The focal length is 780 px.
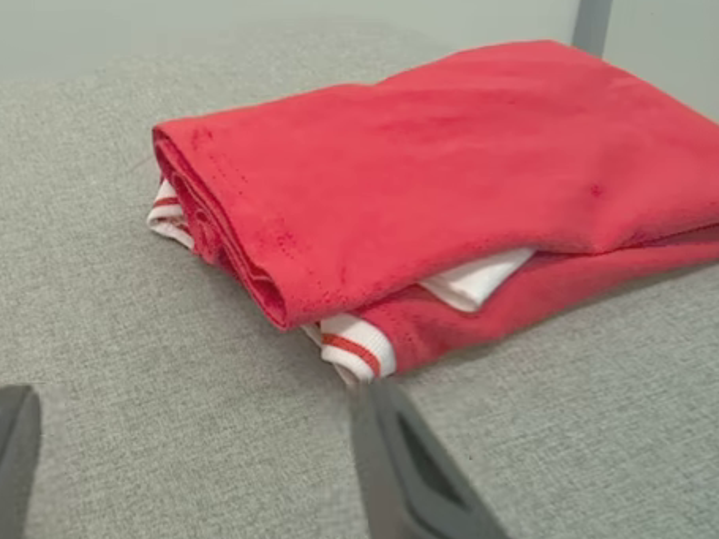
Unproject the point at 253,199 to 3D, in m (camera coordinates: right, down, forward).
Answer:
(-0.034, -0.022, 0.253)

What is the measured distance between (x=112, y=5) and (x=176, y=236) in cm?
58.1

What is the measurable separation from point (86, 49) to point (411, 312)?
0.674 m

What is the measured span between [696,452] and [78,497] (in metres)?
0.175

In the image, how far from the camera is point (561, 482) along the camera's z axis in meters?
0.229

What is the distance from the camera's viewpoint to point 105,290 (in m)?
0.270

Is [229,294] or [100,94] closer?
[229,294]

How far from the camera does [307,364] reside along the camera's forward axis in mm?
250

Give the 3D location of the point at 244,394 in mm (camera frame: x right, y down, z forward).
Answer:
(-35, 38, 238)

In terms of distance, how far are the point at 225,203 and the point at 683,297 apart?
0.160 metres

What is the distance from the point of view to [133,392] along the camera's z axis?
0.233 metres

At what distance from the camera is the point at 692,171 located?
31.8 centimetres

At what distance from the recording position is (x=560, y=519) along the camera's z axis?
0.220 metres

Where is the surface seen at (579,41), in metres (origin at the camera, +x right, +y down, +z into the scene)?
(0.268, -0.285, 1.110)

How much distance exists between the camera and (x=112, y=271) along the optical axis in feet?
0.915

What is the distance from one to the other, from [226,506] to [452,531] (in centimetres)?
13.7

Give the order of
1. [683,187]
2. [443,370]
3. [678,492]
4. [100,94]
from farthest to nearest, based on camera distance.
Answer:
[100,94] → [683,187] → [443,370] → [678,492]

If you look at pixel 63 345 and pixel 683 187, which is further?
pixel 683 187

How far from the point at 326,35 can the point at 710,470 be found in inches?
13.90

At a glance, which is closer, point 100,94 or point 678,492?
point 678,492

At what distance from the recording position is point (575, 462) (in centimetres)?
23.5

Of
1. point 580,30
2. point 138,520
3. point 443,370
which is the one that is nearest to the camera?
point 138,520

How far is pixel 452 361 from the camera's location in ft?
0.847
